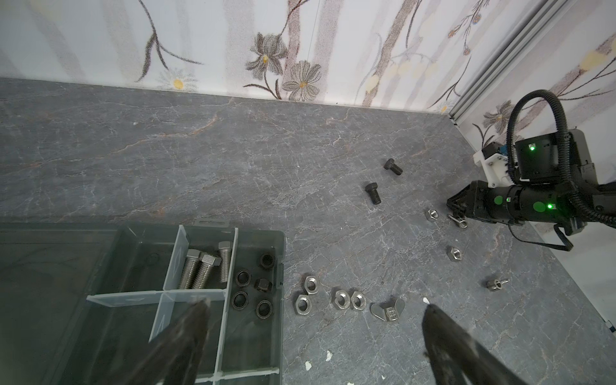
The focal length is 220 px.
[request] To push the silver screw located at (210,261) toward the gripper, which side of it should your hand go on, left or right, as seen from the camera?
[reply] Left.
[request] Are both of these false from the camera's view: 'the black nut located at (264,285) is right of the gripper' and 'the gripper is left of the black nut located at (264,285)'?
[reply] Yes.
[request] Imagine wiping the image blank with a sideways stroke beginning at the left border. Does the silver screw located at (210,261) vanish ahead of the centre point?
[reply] Yes.
